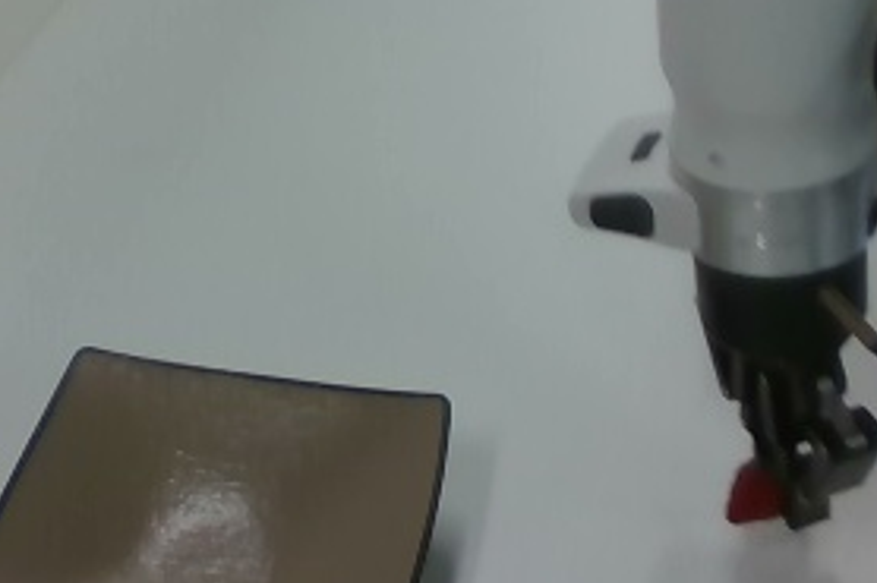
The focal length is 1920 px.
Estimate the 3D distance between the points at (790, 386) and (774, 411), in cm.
2.0
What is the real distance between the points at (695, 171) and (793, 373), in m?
0.121
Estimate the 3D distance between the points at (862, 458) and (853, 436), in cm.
1.6
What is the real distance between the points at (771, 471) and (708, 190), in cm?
22.4
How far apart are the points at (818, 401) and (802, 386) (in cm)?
1.0
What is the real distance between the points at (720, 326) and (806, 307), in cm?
4.3
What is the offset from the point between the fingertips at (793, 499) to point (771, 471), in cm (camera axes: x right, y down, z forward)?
-0.9, -1.3, 0.7
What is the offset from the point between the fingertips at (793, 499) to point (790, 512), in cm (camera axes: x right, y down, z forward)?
-0.9, 0.3, -2.4
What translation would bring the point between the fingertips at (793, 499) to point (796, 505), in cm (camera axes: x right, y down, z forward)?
-0.7, -0.1, -2.8
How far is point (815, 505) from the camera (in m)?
0.934
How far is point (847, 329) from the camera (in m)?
0.860
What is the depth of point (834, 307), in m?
0.850
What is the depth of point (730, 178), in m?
0.805
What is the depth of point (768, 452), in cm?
96.7
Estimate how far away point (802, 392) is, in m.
0.874
